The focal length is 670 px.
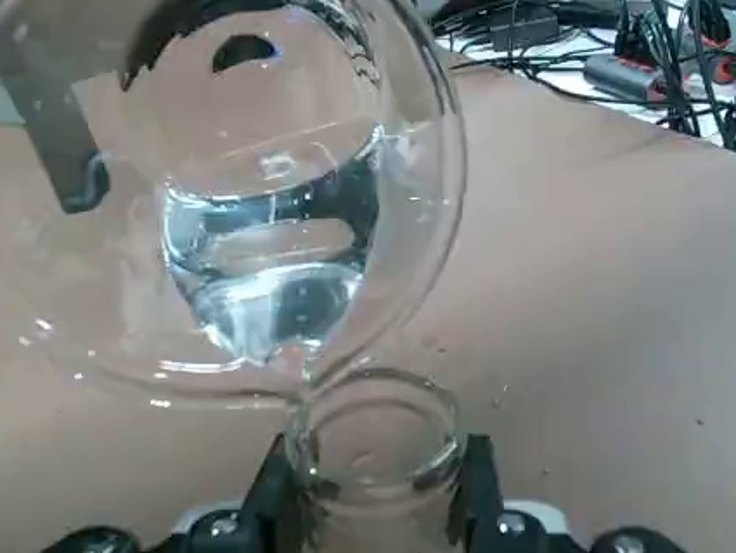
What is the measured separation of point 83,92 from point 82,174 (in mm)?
25

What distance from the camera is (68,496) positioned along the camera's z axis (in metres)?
0.363

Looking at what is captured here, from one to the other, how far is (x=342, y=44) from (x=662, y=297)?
0.883 feet

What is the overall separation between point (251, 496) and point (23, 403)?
1.201 feet

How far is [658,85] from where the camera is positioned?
23.02 inches

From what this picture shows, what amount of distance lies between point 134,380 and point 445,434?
0.116m

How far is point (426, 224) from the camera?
0.708ft

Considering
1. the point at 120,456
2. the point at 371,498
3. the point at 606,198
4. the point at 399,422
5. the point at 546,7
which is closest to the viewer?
the point at 371,498

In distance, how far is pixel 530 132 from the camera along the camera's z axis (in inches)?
23.89

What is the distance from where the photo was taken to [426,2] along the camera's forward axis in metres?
0.234

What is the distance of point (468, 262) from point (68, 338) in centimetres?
28.6

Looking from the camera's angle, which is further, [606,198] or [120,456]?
[606,198]

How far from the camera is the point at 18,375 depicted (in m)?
0.462

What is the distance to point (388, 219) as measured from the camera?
0.214 m

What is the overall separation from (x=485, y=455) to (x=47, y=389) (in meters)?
0.375

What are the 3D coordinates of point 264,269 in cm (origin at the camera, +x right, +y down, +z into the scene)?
(-3.3, -0.2, 21.8)

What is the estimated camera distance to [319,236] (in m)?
0.216

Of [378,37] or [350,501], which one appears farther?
[378,37]

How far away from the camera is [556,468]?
30.6cm

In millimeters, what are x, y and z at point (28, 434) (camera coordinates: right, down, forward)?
(-196, 91, 410)

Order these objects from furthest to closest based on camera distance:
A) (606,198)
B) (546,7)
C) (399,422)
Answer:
(546,7) → (606,198) → (399,422)

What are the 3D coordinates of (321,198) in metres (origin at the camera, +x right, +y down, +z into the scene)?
(-0.015, -0.025, 0.216)

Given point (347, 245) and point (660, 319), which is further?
point (660, 319)
